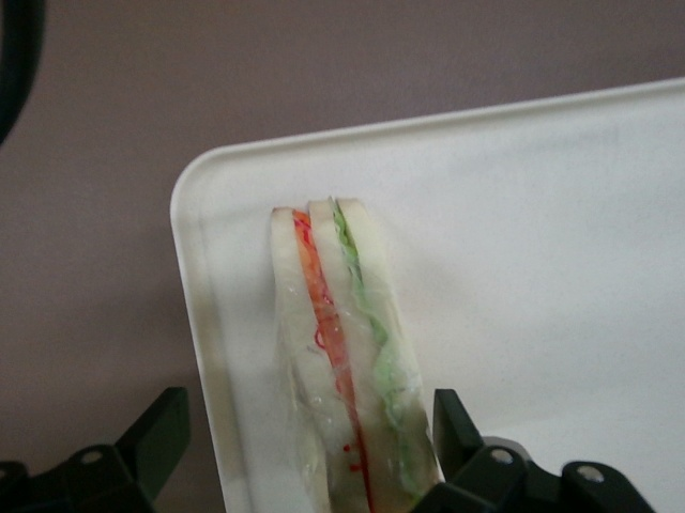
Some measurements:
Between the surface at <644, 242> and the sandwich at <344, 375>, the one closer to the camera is the sandwich at <344, 375>.
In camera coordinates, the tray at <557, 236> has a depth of 215mm.
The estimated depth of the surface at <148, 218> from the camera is 225mm.
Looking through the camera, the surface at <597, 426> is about 226mm away.
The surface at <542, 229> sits 215mm from the camera.
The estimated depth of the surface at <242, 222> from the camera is 219mm.
